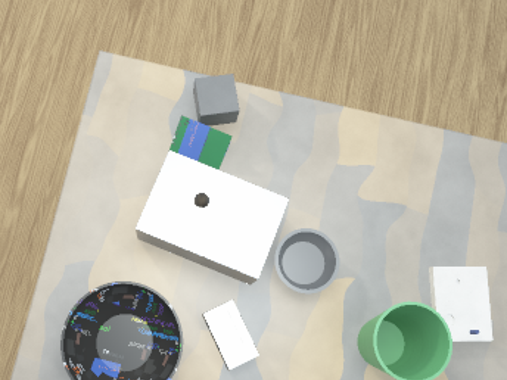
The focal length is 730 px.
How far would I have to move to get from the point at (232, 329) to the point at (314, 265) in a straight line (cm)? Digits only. 11
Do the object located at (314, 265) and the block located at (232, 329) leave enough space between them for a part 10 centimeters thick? Nope
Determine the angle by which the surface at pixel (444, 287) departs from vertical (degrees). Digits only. 90
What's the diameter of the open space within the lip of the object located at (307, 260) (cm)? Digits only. 6
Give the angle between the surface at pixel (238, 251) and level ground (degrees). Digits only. 0
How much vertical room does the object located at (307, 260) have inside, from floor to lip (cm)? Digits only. 2
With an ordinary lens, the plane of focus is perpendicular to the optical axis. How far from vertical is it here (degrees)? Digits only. 76
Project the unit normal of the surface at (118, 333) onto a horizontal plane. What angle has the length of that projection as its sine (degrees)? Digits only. 0
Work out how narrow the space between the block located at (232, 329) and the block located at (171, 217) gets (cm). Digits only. 2
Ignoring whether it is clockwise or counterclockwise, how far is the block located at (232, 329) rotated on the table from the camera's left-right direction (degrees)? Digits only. 64
